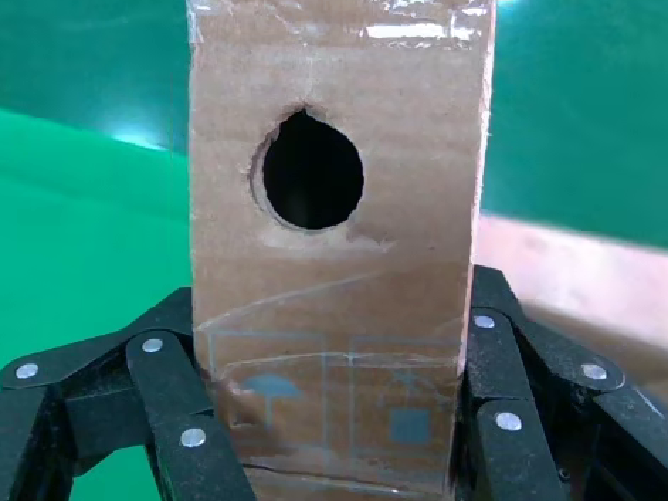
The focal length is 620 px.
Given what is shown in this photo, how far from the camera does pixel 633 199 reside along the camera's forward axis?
57.7 cm

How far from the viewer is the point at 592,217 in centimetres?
57.5

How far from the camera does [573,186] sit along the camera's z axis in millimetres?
584

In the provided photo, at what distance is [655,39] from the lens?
618 millimetres

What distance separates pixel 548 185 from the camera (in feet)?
1.922

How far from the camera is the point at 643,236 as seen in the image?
1.864ft

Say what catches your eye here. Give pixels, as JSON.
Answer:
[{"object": "taped box", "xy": [338, 217]}]

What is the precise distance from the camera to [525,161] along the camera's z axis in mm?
593
